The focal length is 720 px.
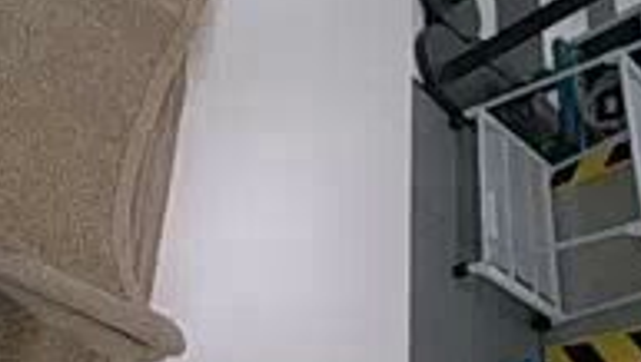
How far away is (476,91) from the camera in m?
2.448

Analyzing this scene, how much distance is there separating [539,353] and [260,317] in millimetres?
1997

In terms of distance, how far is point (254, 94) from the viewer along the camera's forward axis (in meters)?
0.400

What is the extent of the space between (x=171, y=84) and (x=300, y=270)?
11.5 cm

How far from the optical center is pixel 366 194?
0.440 metres

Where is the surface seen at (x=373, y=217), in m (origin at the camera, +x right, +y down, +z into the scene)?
(0.030, 0.023, 0.437)

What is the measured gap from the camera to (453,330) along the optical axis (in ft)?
6.238

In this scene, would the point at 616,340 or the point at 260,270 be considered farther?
the point at 616,340

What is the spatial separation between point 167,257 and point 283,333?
0.241 feet

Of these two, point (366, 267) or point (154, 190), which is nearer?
point (154, 190)

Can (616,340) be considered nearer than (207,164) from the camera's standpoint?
No

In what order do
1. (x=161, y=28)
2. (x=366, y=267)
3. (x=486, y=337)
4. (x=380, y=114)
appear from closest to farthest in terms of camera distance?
(x=161, y=28) < (x=366, y=267) < (x=380, y=114) < (x=486, y=337)

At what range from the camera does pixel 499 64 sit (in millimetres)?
2625

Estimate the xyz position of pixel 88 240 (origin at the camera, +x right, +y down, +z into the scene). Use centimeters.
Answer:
(-9.2, 2.3, 27.6)

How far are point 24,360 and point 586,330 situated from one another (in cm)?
210.1

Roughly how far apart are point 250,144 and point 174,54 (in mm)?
66

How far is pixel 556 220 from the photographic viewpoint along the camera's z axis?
7.840 ft

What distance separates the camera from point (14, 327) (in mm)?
244

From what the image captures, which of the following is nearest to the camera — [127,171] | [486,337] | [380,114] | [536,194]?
[127,171]

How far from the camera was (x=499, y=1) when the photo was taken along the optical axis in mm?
2758

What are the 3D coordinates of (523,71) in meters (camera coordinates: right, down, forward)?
(0.701, -0.377, 2.713)

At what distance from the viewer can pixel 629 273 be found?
2.110 metres

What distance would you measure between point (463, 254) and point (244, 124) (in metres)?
1.761
